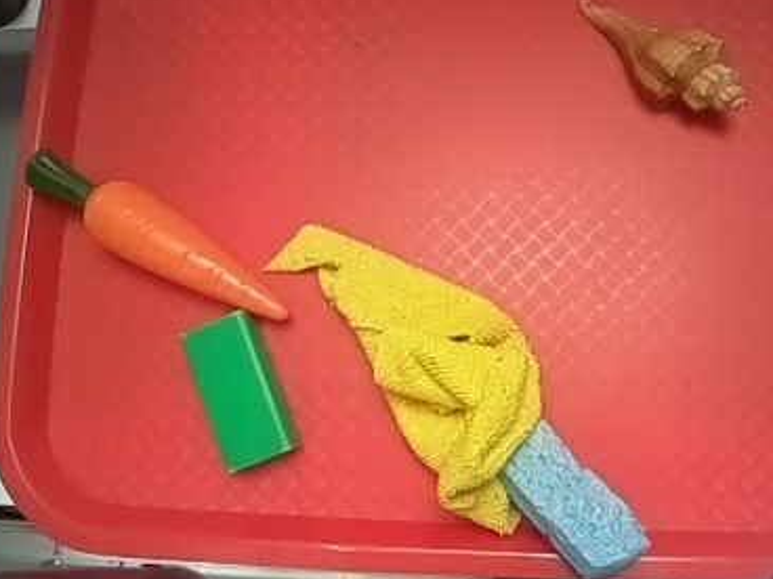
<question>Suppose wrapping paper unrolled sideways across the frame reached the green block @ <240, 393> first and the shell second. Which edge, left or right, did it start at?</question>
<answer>left</answer>
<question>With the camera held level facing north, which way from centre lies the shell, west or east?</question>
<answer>east</answer>
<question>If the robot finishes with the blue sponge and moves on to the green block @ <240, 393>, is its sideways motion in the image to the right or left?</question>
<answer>left</answer>
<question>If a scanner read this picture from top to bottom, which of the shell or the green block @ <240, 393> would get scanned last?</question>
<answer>the green block</answer>
